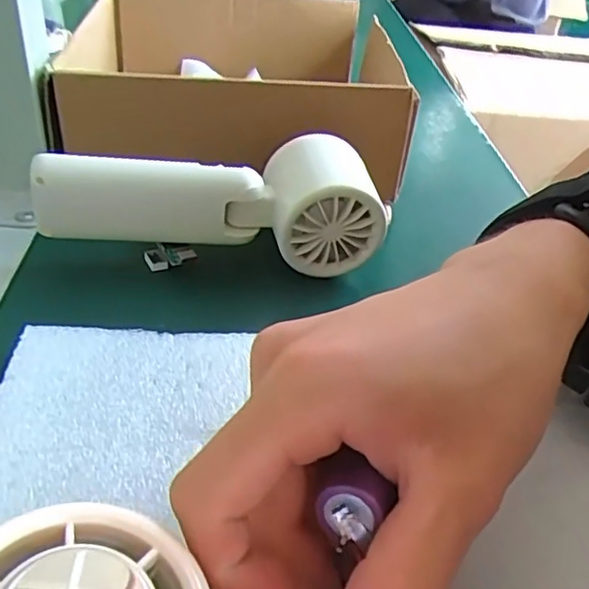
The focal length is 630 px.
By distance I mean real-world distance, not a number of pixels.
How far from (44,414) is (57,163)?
0.118 m

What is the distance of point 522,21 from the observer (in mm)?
1187

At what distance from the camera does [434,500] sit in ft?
0.480

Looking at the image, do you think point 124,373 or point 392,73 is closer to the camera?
point 124,373

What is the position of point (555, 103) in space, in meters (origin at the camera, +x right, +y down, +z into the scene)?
(0.380, -0.278, 0.911)

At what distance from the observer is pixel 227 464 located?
14.2 cm

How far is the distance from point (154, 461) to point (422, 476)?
0.105 metres

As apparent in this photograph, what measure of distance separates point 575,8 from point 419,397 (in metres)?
1.711

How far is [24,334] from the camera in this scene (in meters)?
0.255

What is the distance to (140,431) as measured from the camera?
0.224m

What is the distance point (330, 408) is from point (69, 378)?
0.135m

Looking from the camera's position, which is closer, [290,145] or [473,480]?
[473,480]

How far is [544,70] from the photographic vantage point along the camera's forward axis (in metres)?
0.908

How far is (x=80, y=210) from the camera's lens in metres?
0.295

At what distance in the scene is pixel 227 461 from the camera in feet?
0.466

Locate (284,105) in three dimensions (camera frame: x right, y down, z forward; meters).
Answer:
(-0.005, -0.105, 0.347)

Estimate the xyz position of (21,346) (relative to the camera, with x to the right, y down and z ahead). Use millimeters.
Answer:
(-109, 21, 250)

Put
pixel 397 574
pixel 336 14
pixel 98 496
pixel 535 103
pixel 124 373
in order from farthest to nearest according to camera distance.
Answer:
1. pixel 535 103
2. pixel 336 14
3. pixel 124 373
4. pixel 98 496
5. pixel 397 574

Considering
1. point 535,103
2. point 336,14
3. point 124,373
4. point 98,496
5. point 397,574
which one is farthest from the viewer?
point 535,103

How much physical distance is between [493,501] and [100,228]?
0.732 ft

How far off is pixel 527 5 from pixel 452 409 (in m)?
1.260

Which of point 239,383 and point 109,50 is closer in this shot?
point 239,383

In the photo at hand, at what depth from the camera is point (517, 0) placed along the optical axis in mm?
1182
